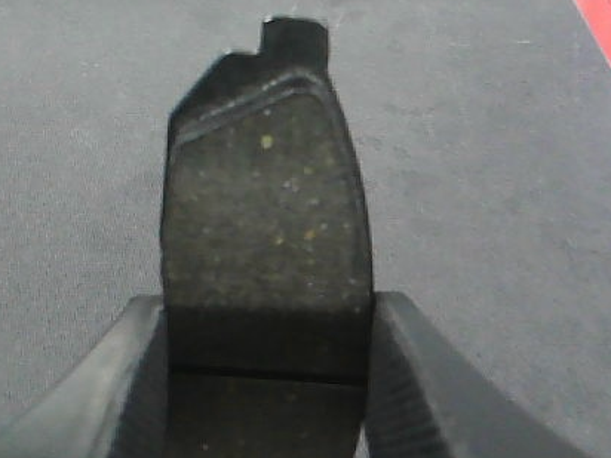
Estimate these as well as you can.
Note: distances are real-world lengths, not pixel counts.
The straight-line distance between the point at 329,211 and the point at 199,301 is 0.026 m.
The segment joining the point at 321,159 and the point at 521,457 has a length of 0.055 m.
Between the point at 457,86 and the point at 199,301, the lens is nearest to the point at 199,301.
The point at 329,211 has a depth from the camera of 0.119 m.
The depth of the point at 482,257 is 0.408 m.
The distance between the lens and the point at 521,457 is 0.079 m.
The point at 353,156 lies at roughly 0.120 m from the camera.
